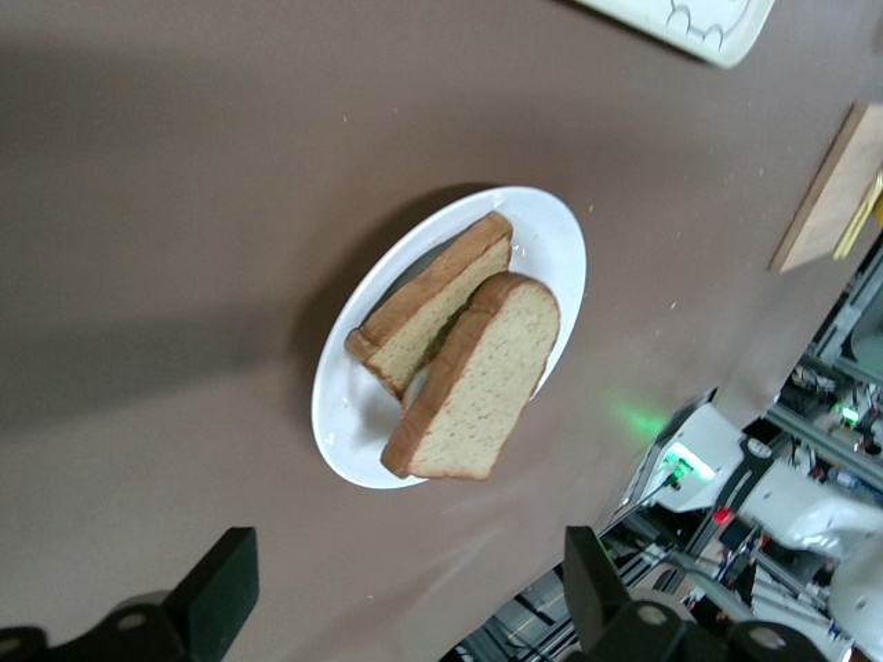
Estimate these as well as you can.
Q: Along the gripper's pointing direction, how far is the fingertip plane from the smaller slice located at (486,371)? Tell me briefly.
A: Roughly 166 mm ahead of the tips.
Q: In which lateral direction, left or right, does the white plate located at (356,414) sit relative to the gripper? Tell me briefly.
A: Looks like left.
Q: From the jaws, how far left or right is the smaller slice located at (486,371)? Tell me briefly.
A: From here, 35 mm right.
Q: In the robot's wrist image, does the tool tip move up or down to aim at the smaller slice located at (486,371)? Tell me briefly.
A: Up, toward the smaller slice located at (486,371).
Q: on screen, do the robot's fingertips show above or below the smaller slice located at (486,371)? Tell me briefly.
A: The robot's fingertips appear below the smaller slice located at (486,371) in the photo.
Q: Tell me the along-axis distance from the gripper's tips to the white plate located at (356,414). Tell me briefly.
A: 159 mm ahead.
